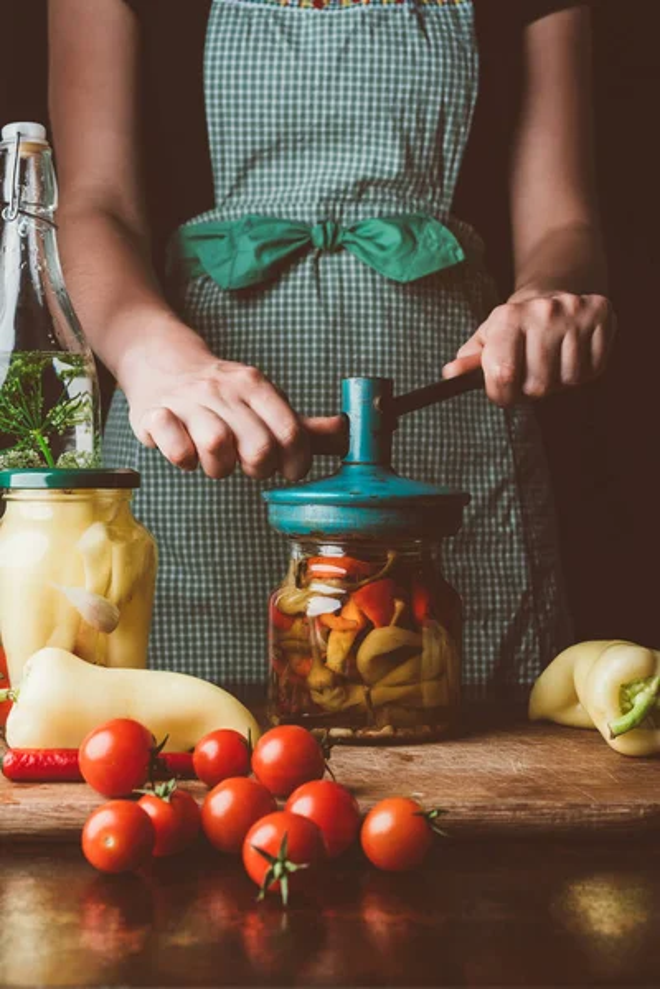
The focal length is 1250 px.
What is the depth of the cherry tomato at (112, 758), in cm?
87.5
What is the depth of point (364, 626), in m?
1.055
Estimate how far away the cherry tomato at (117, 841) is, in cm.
76.6
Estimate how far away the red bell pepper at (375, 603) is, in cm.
102.6
